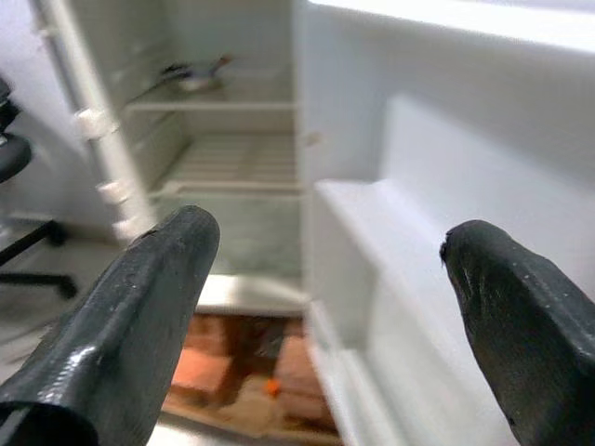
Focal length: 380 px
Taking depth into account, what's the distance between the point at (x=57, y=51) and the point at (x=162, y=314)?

~0.579 m

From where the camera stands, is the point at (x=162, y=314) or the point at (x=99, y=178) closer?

The point at (x=162, y=314)

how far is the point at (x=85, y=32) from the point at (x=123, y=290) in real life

~0.609 m

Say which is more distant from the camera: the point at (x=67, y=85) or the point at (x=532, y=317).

The point at (x=67, y=85)

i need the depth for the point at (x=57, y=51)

~0.504 m

